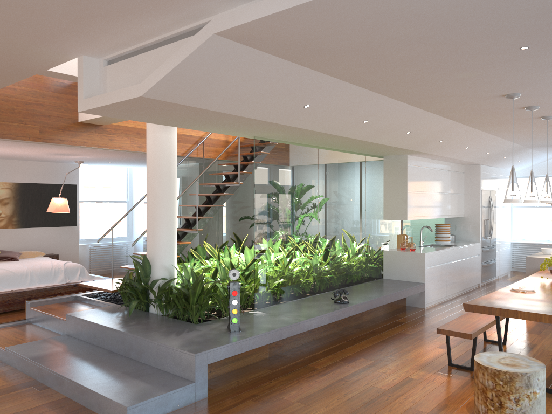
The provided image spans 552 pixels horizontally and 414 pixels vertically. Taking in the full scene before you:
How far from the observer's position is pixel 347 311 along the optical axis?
5373 mm

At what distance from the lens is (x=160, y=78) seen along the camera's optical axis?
10.3 ft

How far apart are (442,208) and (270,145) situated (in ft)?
13.5

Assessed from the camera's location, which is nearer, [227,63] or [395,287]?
[227,63]

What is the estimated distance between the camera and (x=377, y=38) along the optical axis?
113 inches

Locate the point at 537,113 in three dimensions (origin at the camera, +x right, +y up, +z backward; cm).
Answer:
(288, 103, -526)

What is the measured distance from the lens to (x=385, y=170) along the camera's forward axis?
739cm

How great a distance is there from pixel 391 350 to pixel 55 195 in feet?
24.1

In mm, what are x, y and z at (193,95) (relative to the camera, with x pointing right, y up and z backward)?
(-595, 805, -3458)

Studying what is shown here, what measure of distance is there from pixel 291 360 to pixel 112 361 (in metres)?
1.65

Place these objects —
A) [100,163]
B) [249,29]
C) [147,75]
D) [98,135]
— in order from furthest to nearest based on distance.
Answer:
[100,163]
[98,135]
[147,75]
[249,29]

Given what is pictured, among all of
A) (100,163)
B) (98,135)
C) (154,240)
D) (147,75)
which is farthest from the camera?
(100,163)

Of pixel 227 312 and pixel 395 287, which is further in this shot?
pixel 395 287

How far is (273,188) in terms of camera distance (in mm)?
5434

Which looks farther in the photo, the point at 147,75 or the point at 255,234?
the point at 255,234

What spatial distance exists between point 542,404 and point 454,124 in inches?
140

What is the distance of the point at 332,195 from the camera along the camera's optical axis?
6.36m

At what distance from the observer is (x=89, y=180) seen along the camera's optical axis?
10.3 m

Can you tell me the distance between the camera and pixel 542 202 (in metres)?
5.43

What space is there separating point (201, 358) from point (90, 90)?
2298 millimetres

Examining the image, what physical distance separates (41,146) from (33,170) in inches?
104

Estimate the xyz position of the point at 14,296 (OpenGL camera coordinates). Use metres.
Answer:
(-3.68, -1.26, -6.74)

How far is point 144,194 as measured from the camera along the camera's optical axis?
1054cm
